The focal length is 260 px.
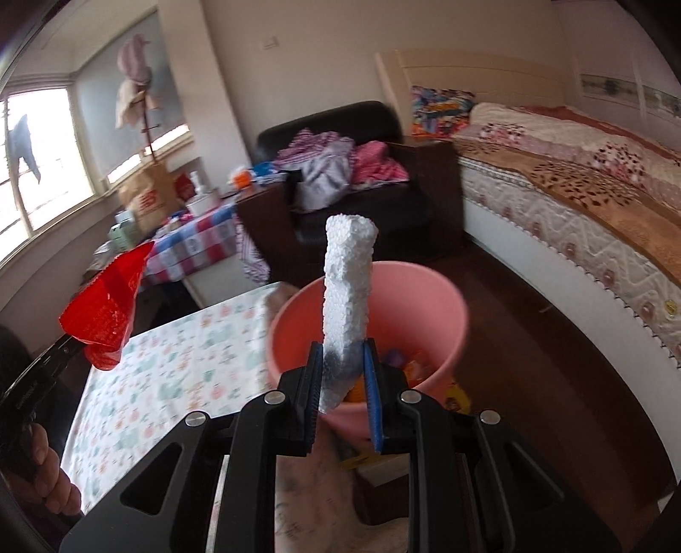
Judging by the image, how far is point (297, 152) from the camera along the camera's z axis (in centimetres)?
126.8

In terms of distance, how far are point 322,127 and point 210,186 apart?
768 mm

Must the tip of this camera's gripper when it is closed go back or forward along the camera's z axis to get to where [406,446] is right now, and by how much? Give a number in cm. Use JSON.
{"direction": "back", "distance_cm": 6.2}

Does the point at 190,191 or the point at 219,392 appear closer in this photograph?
the point at 219,392

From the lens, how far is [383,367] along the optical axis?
0.10m

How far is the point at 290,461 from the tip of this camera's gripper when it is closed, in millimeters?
169

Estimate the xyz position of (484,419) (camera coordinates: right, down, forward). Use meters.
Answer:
(0.045, 0.044, 0.066)

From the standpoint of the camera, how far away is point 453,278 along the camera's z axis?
1088 millimetres

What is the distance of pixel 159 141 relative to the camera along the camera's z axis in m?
1.30

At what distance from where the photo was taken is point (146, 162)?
1.39 meters

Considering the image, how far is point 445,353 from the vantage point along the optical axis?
32.5cm

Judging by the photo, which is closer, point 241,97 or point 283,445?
point 283,445

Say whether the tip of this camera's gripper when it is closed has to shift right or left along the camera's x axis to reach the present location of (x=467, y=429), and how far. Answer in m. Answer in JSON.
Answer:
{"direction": "right", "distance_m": 0.039}

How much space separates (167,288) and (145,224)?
22.01 inches

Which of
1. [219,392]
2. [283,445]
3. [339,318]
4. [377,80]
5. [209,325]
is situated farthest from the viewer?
[377,80]

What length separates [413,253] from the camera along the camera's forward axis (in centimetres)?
114.7

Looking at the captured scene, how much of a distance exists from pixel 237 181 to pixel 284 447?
1452 millimetres

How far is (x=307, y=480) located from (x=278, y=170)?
1345 mm

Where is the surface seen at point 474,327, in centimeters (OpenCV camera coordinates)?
(47.8, 17.0, 84.9)

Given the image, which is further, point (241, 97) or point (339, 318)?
point (241, 97)

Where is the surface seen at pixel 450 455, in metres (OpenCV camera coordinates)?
(0.028, 0.045, 0.052)

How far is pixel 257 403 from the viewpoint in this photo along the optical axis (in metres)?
0.08

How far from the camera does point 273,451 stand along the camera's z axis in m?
0.06

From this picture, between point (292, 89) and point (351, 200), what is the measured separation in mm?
926

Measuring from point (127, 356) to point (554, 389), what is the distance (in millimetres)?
1135

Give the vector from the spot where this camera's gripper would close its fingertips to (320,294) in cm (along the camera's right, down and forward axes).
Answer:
(-3.2, -1.6, 24.2)

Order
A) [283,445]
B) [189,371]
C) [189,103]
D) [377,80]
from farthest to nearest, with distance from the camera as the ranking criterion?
[377,80], [189,103], [189,371], [283,445]
